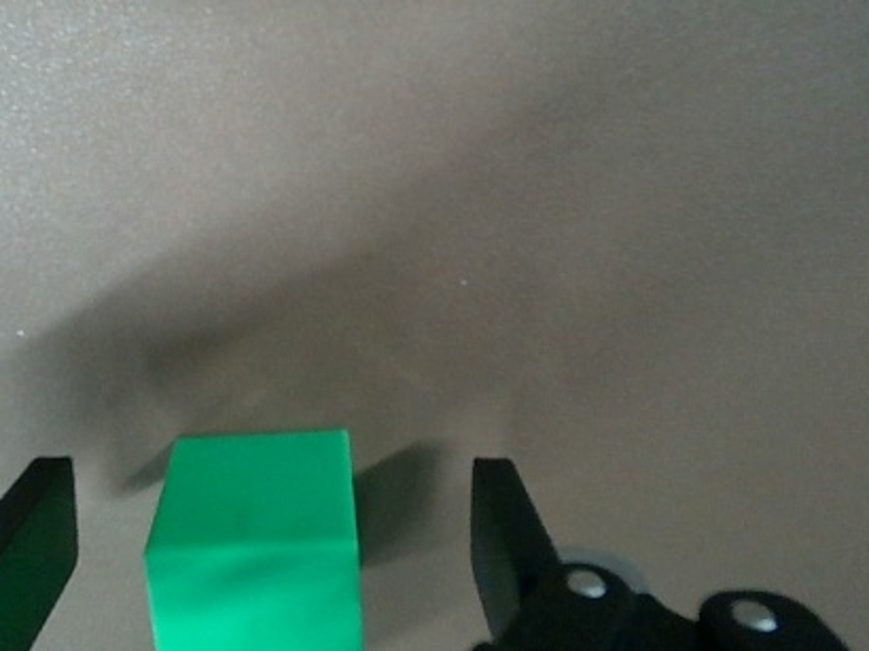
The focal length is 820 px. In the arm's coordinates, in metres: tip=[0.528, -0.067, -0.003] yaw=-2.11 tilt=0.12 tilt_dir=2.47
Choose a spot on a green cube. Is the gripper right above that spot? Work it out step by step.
Green cube: pixel (255, 552)
Where the gripper would land: (272, 523)
Offset right in the picture ≈ 0.000 m
Offset up in the picture ≈ 0.014 m, after correcting for the viewing angle (in raw pixels, the point is below the landing spot)
Picture right, in the arm's axes = (cos(yaw), sin(yaw)) = (cos(-2.11), sin(-2.11)) = (-0.513, -0.858)
Picture up, in the arm's axes = (-sin(yaw), cos(yaw)) = (0.858, -0.513)
Move = offset right × picture right + offset up × picture up = 0.000 × (-0.513, -0.858) + 0.014 × (0.858, -0.513) = (0.012, -0.007) m
Target = tip + move = (0.528, -0.067) + (0.012, -0.007) = (0.540, -0.074) m
Length of the move = √(0.012² + (-0.007)²) = 0.014 m
Lined up (within 0.02 m)? 0.014 < 0.02, so yes
